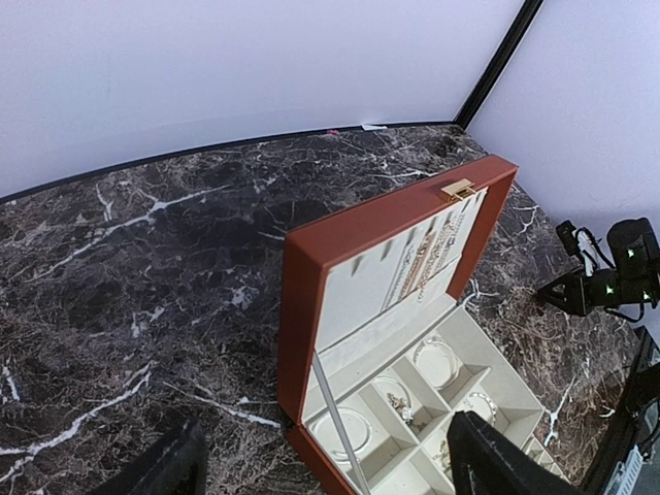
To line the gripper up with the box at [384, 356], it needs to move 5 centimetres to the right.
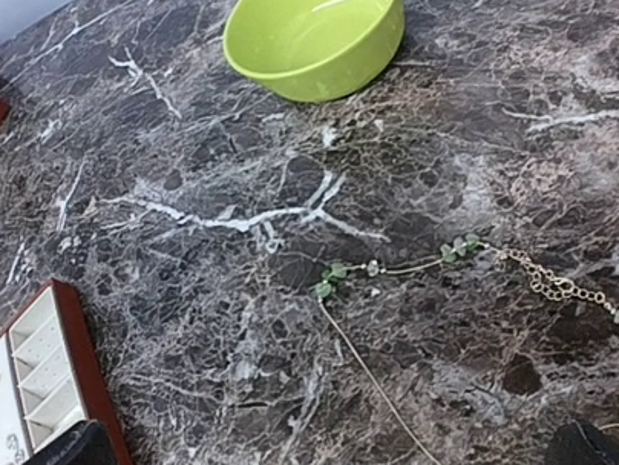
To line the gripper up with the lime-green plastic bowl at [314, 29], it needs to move 1 centimetre to the left.
